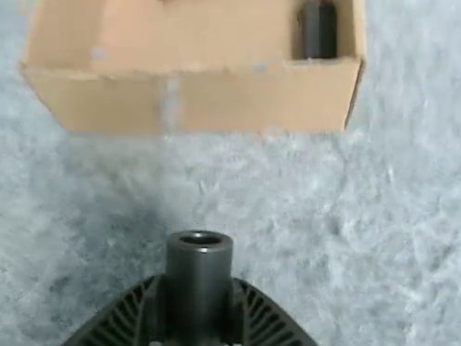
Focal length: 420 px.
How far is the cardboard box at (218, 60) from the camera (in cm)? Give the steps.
Actual size ≈ 14.6 cm
Opposite edges: (23, 60), (365, 60)
Apparent size = 365 - 23 = 342 px
Distance from the camera = focal length · actual size / apparent size = 420 · 14.6 / 342 = 17.9 cm
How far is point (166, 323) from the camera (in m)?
0.122
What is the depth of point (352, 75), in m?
0.176
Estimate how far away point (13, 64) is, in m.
0.258
